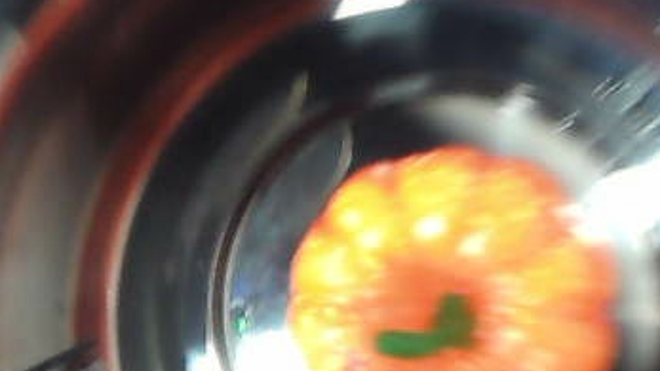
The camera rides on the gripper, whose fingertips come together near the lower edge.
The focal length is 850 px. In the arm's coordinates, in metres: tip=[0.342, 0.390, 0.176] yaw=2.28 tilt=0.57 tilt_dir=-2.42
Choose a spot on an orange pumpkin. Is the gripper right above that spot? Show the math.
Orange pumpkin: at (451, 309)
Where the gripper would land: (408, 366)
Offset right in the picture ≈ 0.010 m
Offset up in the picture ≈ 0.013 m
Picture right, in the arm's axes = (cos(yaw), sin(yaw)) = (cos(2.28), sin(2.28)) = (-0.651, 0.759)
Picture up, in the arm's axes = (-sin(yaw), cos(yaw)) = (-0.759, -0.651)
Move = offset right × picture right + offset up × picture up = 0.010 × (-0.651, 0.759) + 0.013 × (-0.759, -0.651) = (-0.016, -0.001) m
Goal = tip + move = (0.342, 0.390) + (-0.016, -0.001) = (0.326, 0.389) m
Length of the move = √((-0.016)² + (-0.001)²) = 0.016 m
Lined up (within 0.02 m)? 0.016 < 0.02, so yes
